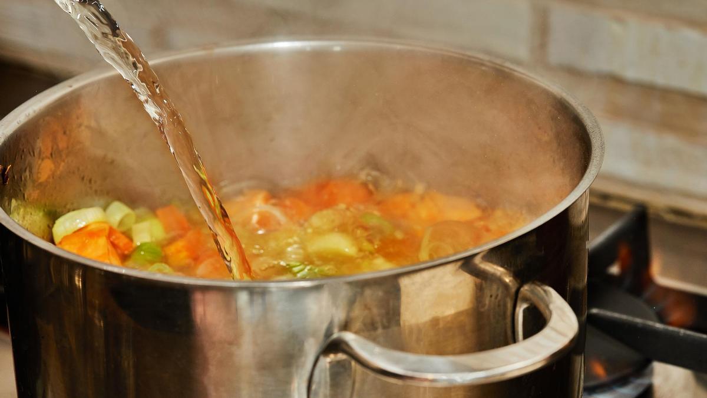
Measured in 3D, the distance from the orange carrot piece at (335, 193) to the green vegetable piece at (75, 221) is 11 centimeters.
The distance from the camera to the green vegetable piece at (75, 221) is 46 centimeters.
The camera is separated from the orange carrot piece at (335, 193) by 53 centimeters.
